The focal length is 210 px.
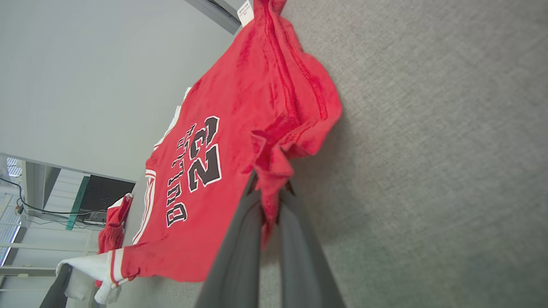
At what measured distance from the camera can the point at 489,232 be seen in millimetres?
80

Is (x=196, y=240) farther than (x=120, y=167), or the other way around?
(x=120, y=167)

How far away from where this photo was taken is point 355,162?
0.126m

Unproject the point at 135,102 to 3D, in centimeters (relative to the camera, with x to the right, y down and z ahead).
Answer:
(-51.2, -18.2, 76.8)

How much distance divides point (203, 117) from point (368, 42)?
8.78 inches

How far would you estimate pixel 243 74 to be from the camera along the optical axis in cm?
23.8

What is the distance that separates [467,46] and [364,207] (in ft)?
0.319

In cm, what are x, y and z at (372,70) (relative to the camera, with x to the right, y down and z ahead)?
(6.4, -5.2, 13.2)

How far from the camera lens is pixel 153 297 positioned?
0.282m

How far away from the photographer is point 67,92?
0.684 m

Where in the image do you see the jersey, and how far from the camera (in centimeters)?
(214,141), 24.1 centimeters

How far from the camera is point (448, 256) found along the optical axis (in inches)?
3.46

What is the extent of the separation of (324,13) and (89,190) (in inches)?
94.63

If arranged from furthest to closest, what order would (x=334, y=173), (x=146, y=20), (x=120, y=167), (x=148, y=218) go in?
(x=120, y=167) → (x=146, y=20) → (x=148, y=218) → (x=334, y=173)

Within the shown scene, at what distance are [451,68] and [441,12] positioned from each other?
0.037 metres

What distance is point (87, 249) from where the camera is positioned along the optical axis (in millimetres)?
2375

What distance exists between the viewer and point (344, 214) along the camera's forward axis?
0.124 meters

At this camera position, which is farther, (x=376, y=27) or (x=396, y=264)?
(x=376, y=27)
